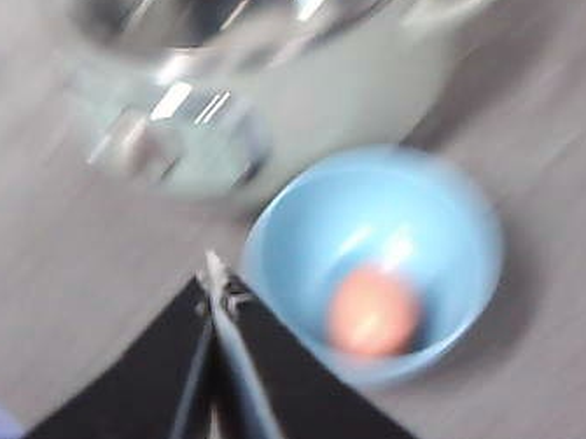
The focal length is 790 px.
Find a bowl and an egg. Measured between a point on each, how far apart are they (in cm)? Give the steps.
Bowl: pixel (448, 231), depth ~ 42.0 cm
Egg: pixel (373, 313), depth ~ 39.3 cm
Difference in the image plane ~ 5.9 cm
Depth difference = 42.0 - 39.3 = 2.7 cm
Straight-line distance = sqrt(difference in the image plane**2 + depth difference**2) = sqrt(5.9**2 + 2.7**2) = 6.5 cm
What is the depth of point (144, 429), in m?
0.08
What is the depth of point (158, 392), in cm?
8.9
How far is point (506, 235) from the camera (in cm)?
44.4
